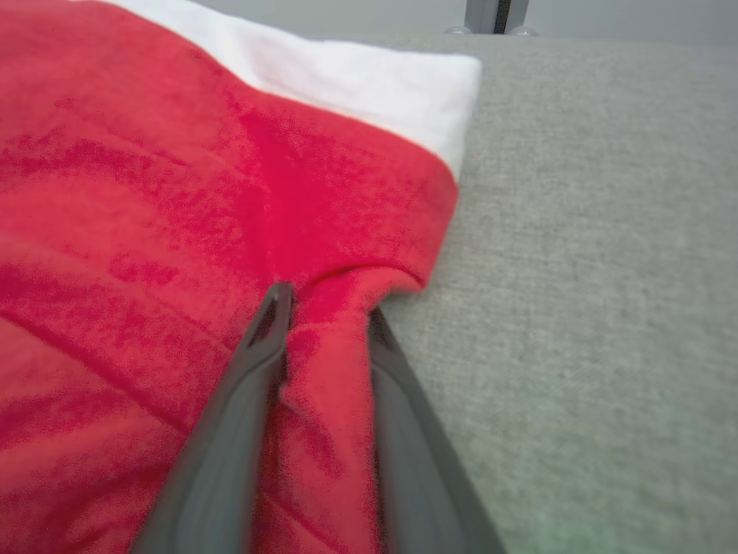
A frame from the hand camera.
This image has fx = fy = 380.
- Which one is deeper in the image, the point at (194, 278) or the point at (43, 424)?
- the point at (194, 278)
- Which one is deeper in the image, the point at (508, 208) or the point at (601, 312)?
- the point at (508, 208)
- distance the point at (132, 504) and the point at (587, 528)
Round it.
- 0.08 m
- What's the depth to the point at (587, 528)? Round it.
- 0.07 m
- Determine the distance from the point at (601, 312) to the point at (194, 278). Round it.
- 0.10 m
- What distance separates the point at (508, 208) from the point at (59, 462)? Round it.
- 0.12 m
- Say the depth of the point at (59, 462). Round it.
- 0.06 m
